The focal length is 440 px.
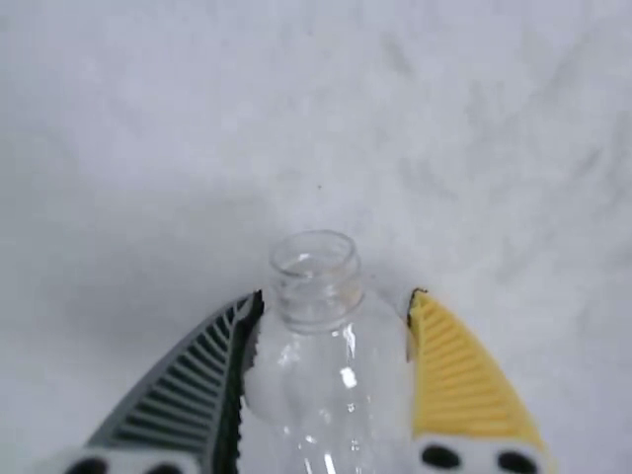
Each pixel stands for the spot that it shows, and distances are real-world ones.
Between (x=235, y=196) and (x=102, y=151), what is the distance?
0.038 m

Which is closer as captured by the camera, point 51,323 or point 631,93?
point 631,93

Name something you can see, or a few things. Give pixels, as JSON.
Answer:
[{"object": "clear plastic bottle", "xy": [316, 396]}]

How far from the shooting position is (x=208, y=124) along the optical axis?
11.9 centimetres

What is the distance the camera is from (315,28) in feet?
0.360

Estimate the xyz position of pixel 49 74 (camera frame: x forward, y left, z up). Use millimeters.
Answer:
(117, 70, 43)

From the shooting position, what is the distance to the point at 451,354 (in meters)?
0.125

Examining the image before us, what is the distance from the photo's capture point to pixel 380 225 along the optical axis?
12.7 cm

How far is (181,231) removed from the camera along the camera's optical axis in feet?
0.427

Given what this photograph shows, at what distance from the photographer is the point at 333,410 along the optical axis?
127 mm

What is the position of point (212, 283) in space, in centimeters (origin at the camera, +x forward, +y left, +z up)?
(13.6, 3.2, -1.4)

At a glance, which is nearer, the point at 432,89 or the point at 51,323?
the point at 432,89

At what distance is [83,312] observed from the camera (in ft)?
0.463

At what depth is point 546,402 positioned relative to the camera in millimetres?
146

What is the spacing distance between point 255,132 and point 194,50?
0.025 metres

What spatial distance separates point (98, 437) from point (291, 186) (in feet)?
0.247

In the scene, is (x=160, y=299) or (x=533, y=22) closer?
(x=533, y=22)

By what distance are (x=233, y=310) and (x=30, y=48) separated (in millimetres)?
91
